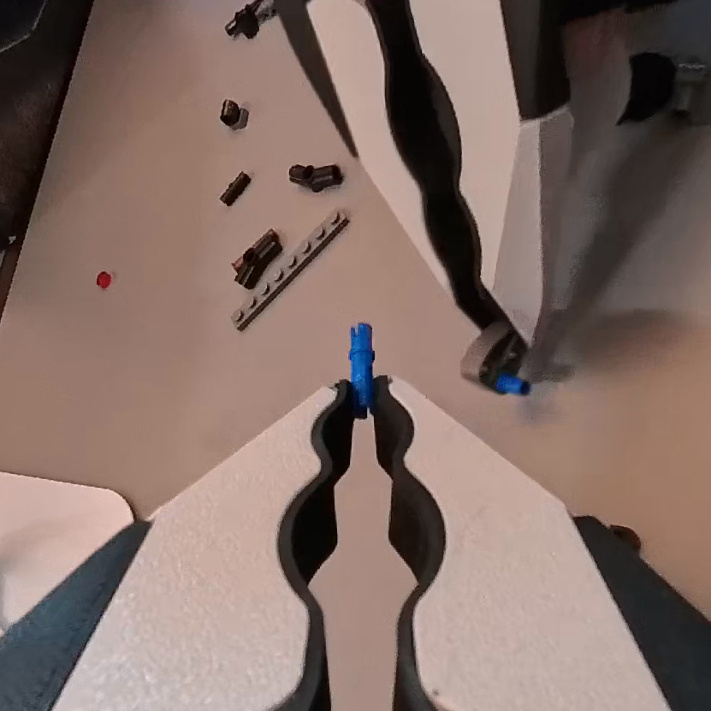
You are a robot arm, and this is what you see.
the camera and the point at (255, 23) less than 20 centimetres apart? Write 1 for yes and 0 for no. Answer: 0
Next: the point at (139, 687) or the point at (311, 293), which is closer to the camera? Answer: The point at (139, 687)
Is the separation between the point at (663, 229) and the camera under 9 centimetres? Write 1 for yes and 0 for no. Answer: 0
Tell me how far into the scene the point at (157, 541) sits, measured from the camera. Give it in cm. Round it. Don't use digits. Answer: Nine centimetres
Where along the depth axis is the point at (330, 96), counting from the camera? Give it in cm. Round it. Don't use digits. Answer: Twenty centimetres
Estimate how far from the lens the point at (3, 601) is. Give it in cm. Round it. Don't use digits. Answer: Thirty-two centimetres
